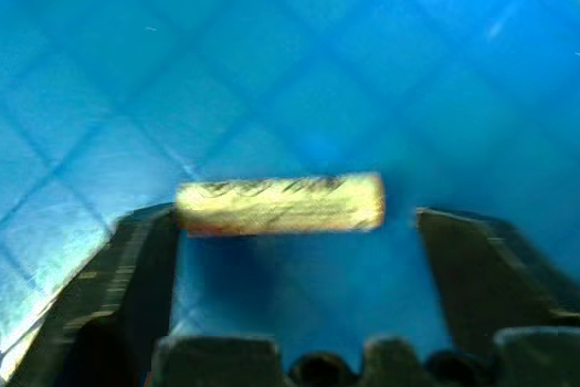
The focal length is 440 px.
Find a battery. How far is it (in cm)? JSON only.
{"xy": [347, 201], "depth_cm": 10.1}
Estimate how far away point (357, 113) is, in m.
0.114
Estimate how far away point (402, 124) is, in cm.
11.2
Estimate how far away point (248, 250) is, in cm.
11.0
